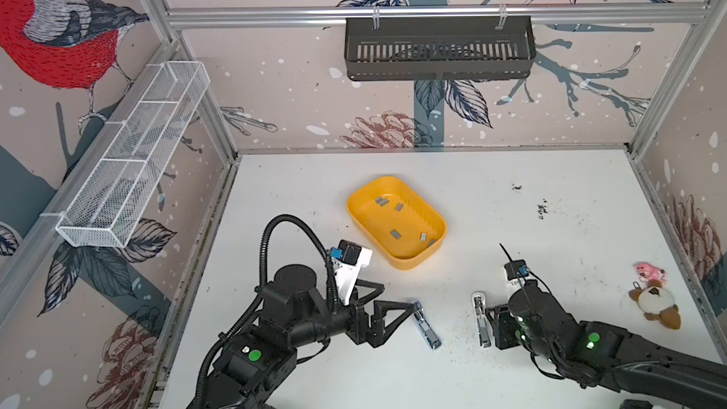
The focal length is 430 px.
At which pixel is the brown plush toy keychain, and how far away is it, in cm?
(648, 292), 91.9 cm
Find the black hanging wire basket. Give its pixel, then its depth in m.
(412, 50), 1.074 m
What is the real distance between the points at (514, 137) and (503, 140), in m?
0.033
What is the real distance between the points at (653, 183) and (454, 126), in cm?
58.0
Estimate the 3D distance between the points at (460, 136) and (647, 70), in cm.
50.6
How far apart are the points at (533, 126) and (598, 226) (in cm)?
34.1
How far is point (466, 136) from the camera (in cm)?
125.2
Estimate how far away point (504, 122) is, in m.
1.223
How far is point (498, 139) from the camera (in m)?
1.252
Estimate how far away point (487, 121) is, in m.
1.220
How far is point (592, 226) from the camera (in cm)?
107.1
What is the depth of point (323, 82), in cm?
111.6
